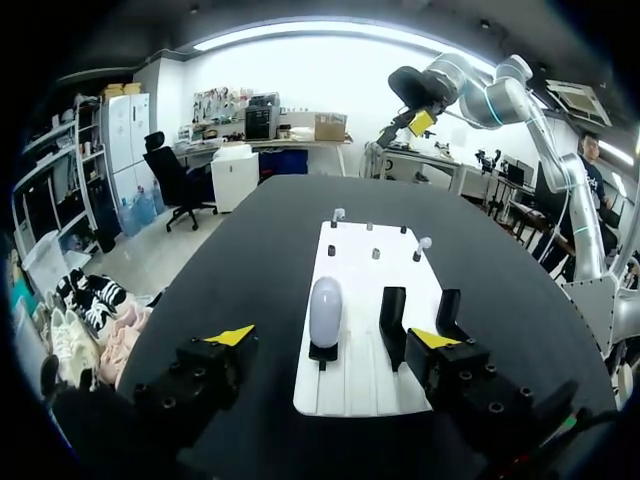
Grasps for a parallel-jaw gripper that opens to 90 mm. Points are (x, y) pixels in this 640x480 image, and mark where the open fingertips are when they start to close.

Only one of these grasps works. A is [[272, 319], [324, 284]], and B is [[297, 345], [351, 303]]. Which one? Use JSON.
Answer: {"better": "B", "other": "slips"}

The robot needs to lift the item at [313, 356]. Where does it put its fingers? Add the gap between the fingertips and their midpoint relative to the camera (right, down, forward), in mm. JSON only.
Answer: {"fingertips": [[296, 323], [353, 327]], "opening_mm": 45, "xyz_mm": [-8, 58, 158]}

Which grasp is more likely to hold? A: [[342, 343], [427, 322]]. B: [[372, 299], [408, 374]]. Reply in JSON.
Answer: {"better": "B", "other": "slips"}

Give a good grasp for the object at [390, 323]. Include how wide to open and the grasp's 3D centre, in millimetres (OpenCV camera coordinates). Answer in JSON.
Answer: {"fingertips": [[361, 322], [416, 327]], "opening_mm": 52, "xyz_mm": [49, 67, 179]}

